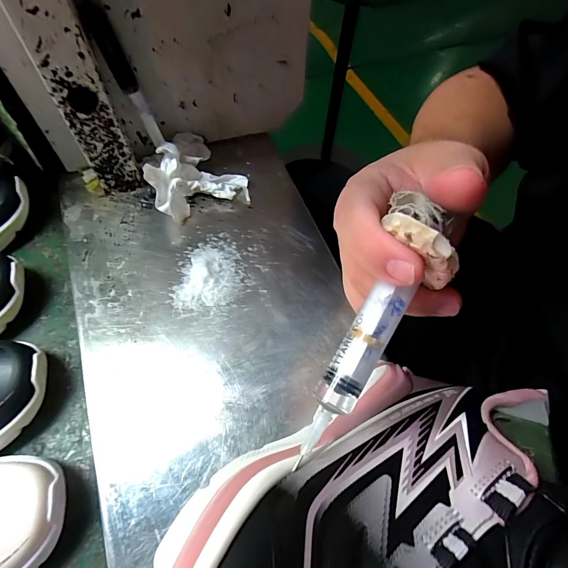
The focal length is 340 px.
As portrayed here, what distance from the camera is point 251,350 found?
0.284m

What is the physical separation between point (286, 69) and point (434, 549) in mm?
410

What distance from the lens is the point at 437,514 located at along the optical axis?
11.7cm

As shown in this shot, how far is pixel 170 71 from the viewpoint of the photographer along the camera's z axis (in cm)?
33.4

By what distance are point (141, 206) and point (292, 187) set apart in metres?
0.159

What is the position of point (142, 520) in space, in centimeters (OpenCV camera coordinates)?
(-9.4, 15.8, 22.0)

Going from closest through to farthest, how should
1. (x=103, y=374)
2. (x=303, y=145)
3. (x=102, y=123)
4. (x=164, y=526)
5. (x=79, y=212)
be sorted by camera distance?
(x=164, y=526)
(x=103, y=374)
(x=102, y=123)
(x=79, y=212)
(x=303, y=145)

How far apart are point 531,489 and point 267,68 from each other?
0.397m

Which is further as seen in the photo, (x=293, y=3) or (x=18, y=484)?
(x=293, y=3)

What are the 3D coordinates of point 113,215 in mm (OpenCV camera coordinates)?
(-172, -68, 353)

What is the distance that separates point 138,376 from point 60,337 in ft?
0.341

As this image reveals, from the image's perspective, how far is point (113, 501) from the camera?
8.89 inches

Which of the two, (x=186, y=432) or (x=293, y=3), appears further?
(x=293, y=3)

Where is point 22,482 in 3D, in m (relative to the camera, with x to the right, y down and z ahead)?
(-0.175, 0.133, 0.223)

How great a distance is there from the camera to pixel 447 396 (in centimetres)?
18.2

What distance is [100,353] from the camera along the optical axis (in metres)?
0.280

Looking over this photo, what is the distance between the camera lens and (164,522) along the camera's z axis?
0.220 meters

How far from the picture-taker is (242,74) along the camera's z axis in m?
0.359

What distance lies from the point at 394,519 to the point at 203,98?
388 mm

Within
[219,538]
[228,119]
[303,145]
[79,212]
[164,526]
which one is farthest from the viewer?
[303,145]

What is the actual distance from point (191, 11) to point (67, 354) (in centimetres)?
31.2

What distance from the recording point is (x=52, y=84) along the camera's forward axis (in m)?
0.272
